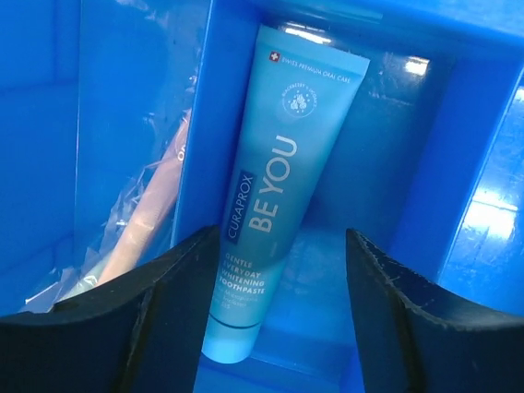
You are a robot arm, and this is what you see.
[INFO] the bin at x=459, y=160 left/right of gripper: right
